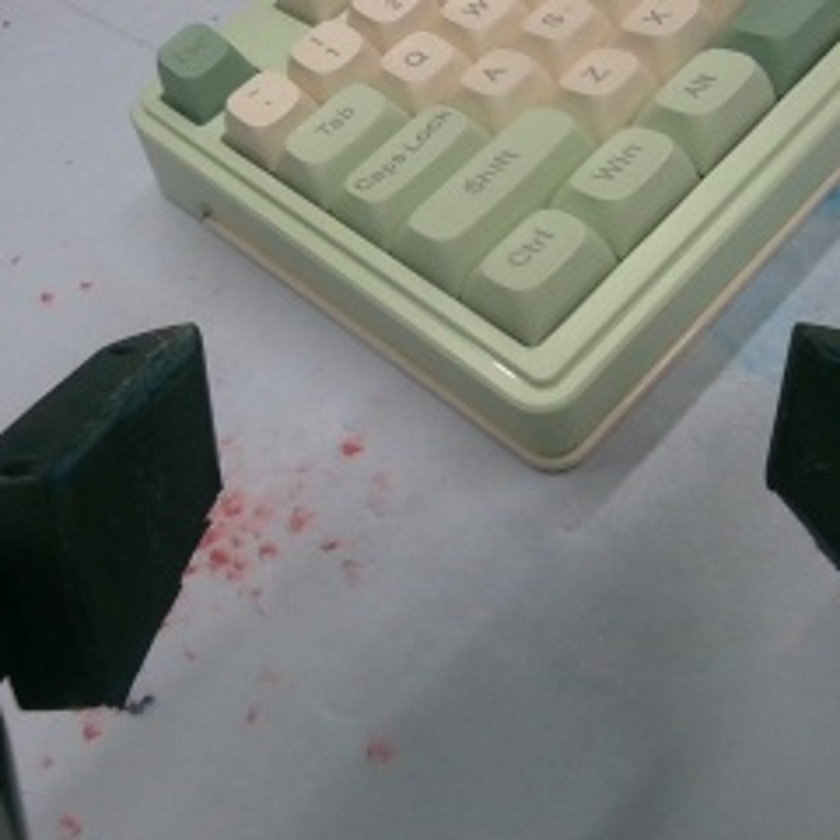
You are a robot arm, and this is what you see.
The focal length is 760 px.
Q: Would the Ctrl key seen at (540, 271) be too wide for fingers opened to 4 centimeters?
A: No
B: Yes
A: A
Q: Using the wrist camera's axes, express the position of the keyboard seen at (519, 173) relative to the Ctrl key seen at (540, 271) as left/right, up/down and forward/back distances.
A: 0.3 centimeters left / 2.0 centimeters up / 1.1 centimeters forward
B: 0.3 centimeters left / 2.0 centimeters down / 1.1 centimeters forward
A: A
